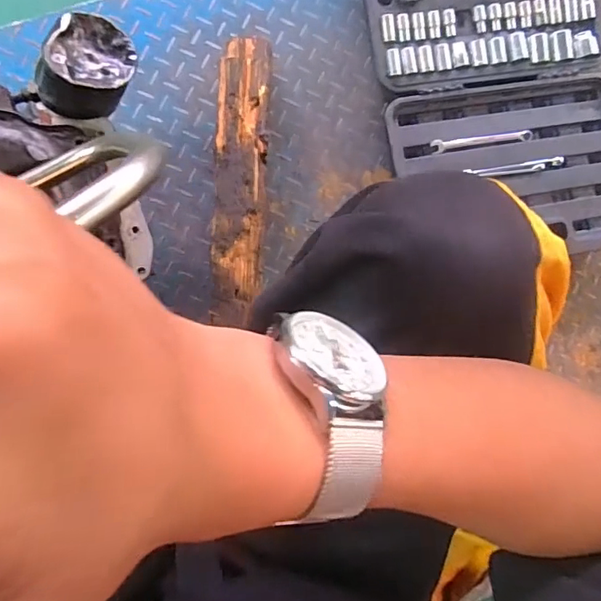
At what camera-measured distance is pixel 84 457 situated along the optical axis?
2.75 inches

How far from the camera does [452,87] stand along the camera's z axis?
0.70m

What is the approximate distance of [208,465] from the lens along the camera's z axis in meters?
0.12

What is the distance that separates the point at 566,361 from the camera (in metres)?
0.81

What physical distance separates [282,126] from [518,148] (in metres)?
0.37

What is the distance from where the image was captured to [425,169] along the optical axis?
2.358 ft

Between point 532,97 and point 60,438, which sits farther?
point 532,97

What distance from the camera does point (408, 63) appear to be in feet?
2.26

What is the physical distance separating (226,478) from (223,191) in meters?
0.55

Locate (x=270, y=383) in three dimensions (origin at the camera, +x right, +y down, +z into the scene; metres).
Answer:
(-0.009, 0.024, 0.145)

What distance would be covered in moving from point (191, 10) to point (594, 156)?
2.175 feet

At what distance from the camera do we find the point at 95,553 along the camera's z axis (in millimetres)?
76

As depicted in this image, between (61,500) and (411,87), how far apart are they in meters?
0.75

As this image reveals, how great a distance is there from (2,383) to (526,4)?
0.88 m

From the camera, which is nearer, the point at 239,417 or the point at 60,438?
the point at 60,438

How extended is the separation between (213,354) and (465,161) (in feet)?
2.24

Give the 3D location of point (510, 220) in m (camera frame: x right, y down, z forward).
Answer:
(0.106, -0.041, 0.237)

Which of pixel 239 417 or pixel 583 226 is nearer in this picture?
pixel 239 417

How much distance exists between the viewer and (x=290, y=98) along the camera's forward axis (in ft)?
2.36

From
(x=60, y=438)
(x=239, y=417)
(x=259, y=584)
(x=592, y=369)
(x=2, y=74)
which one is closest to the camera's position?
(x=60, y=438)

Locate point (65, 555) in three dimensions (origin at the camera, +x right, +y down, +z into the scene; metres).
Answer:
(-0.032, 0.034, 0.070)

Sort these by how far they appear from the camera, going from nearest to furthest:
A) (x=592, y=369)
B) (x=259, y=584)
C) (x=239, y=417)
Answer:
(x=239, y=417) → (x=259, y=584) → (x=592, y=369)

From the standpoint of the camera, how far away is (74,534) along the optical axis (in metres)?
0.07
